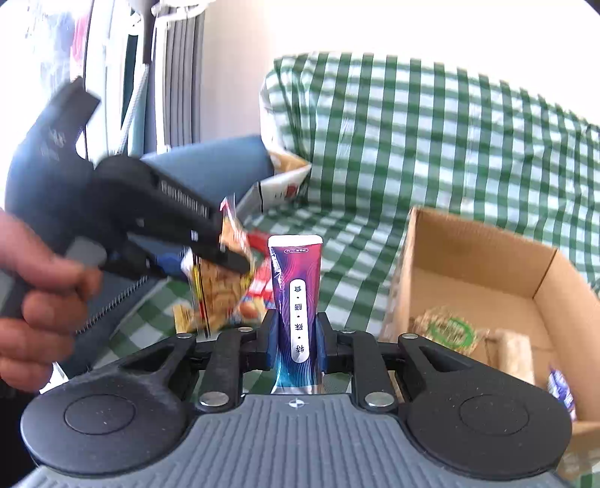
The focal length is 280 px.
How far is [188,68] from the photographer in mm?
813

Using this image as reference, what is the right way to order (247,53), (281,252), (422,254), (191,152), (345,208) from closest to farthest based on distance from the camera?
(281,252) → (422,254) → (191,152) → (345,208) → (247,53)

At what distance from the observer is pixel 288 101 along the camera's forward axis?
1.992 feet

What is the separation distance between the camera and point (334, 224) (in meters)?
0.620

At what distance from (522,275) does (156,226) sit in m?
0.506

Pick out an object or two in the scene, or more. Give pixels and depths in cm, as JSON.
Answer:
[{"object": "purple sachet", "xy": [296, 285], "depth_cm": 11.1}]

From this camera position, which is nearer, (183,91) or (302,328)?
(302,328)

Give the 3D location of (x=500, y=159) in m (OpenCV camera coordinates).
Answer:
(0.473, -0.215, 0.500)

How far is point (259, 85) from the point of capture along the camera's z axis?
0.828 m

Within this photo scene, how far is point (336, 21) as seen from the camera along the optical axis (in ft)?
2.091

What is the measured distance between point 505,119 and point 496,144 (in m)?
0.075

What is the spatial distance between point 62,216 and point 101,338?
19.9 cm

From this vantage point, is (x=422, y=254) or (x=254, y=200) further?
(x=254, y=200)

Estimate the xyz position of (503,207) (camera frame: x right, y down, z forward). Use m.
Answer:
(0.476, -0.103, 0.513)

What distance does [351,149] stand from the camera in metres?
0.585

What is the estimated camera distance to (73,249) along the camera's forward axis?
4.86 inches

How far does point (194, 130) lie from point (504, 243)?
41.39 inches

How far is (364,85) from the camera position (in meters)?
0.581
